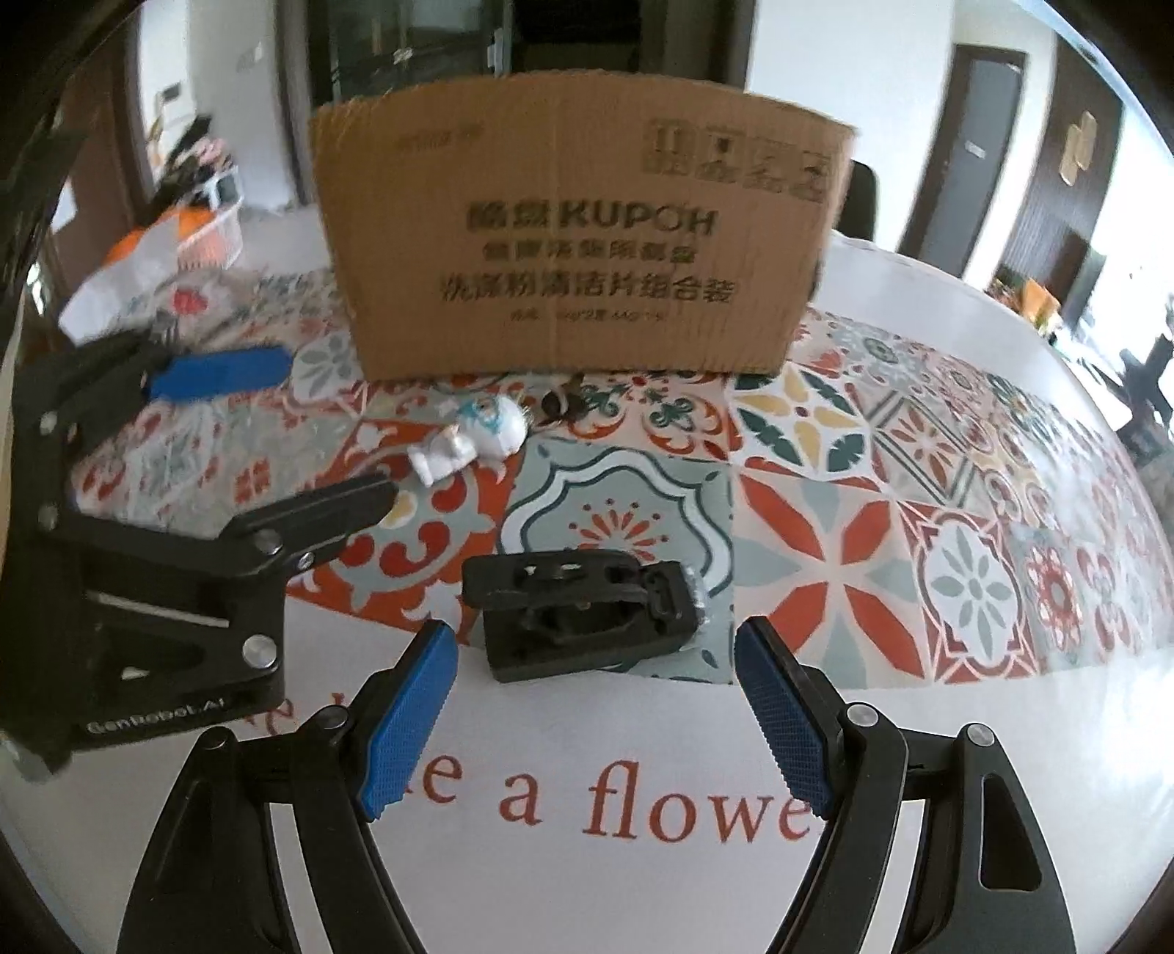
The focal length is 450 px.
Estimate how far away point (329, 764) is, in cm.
5.8
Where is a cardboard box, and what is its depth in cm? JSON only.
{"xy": [536, 220], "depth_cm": 15.7}
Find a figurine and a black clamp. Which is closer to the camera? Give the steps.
Figurine: pixel (491, 425), depth: about 17.6 cm
Black clamp: pixel (601, 630), depth: about 12.9 cm
Compare the depths: 12.9 < 17.6
Answer: black clamp
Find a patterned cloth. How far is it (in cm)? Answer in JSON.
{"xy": [919, 521], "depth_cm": 18.7}
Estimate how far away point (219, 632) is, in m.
0.062
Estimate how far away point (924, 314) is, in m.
0.348
